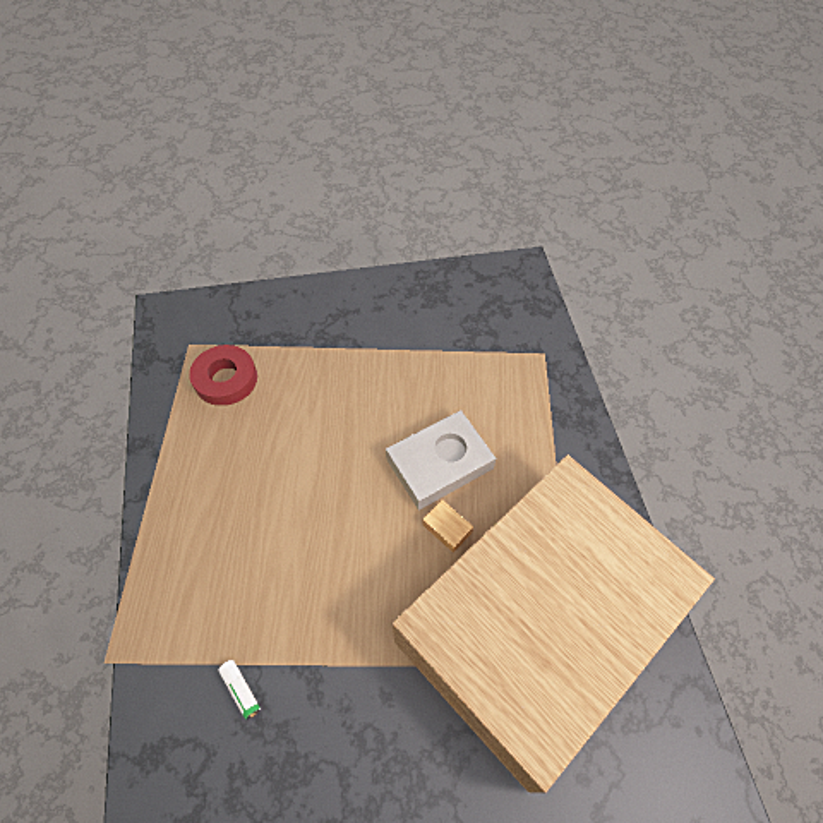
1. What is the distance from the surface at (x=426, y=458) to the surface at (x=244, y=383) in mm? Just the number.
225
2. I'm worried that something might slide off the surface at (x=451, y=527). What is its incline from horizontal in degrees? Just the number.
0
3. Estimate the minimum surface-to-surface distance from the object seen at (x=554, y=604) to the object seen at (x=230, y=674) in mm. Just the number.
127
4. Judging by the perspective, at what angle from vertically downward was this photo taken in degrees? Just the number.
31
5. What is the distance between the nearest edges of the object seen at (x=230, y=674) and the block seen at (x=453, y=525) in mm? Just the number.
214
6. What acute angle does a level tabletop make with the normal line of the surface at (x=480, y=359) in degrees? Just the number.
90
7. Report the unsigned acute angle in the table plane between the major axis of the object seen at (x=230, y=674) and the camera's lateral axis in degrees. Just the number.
54
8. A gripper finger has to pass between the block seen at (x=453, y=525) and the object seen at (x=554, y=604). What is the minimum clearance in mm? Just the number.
23
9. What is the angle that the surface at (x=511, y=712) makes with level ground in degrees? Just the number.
0
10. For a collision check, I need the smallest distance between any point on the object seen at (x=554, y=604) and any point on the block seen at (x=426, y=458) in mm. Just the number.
59
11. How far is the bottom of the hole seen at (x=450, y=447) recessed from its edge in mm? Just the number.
12
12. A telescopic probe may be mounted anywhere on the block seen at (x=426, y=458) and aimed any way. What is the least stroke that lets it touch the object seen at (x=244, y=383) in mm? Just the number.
178
